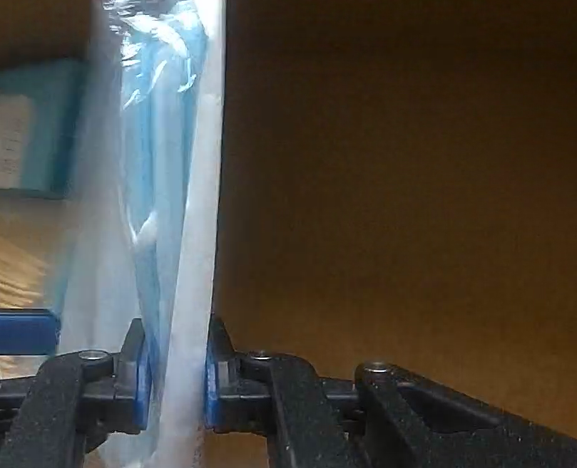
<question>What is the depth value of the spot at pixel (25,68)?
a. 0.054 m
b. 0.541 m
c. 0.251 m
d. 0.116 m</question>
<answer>c</answer>
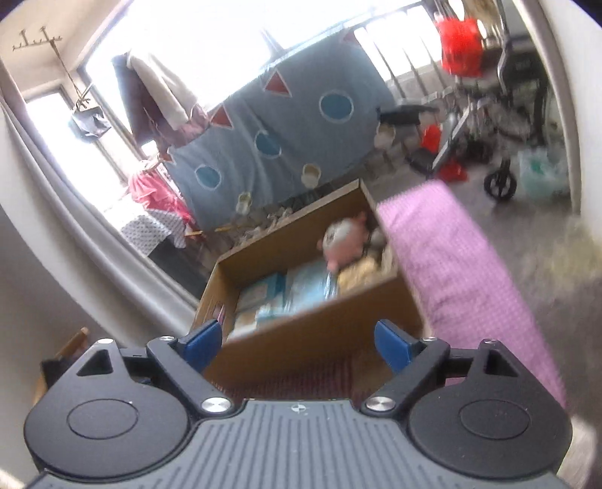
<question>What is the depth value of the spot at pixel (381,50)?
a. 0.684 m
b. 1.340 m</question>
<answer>b</answer>
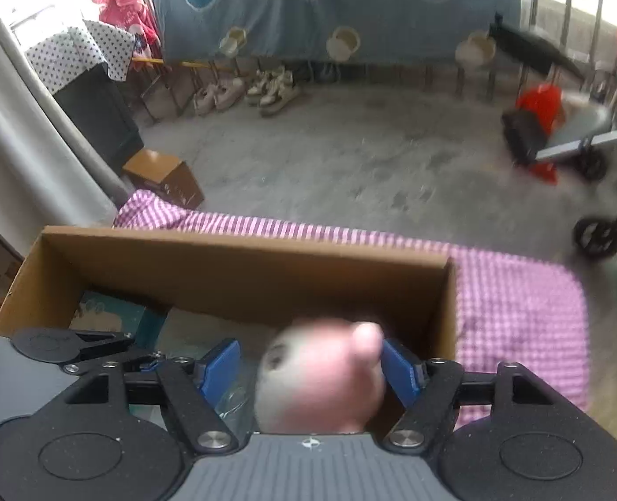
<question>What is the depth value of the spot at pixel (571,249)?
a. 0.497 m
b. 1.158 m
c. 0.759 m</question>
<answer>c</answer>
